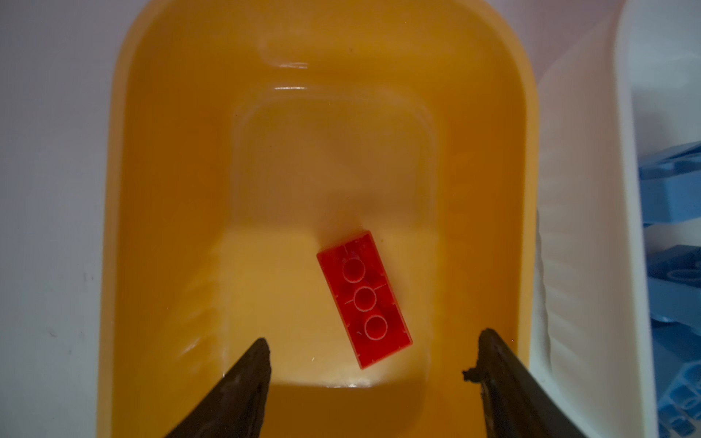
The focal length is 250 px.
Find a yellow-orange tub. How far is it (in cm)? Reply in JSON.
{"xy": [133, 189], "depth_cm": 9.5}
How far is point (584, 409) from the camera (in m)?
0.139
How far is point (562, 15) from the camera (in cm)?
15.5
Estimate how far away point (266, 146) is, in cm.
15.4
